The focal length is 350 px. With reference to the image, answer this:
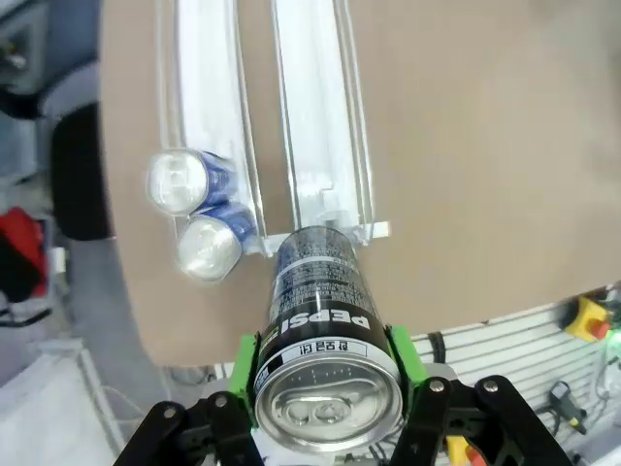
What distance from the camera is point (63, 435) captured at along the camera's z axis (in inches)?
42.47

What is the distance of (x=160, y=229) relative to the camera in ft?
1.275

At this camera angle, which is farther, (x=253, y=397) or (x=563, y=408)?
(x=563, y=408)

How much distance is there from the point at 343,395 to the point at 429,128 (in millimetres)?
352

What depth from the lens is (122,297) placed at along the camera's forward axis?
132.8 centimetres

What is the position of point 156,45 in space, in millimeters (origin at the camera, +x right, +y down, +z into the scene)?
(-185, -231, 349)

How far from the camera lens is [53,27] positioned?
41.46 inches

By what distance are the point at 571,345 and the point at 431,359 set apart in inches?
13.84

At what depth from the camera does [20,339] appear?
1341 millimetres

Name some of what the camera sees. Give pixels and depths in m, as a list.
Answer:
- dispenser (314, 116): 0.369 m

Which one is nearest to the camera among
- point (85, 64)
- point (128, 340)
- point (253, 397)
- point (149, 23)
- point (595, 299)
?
point (253, 397)

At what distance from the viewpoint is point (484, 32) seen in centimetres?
36.0

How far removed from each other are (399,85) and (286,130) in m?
0.140

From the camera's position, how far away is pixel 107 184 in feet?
1.237

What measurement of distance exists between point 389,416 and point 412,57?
0.386m

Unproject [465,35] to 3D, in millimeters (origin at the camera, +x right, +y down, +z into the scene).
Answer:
(192, -254, 361)

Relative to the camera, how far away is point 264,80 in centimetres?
36.2
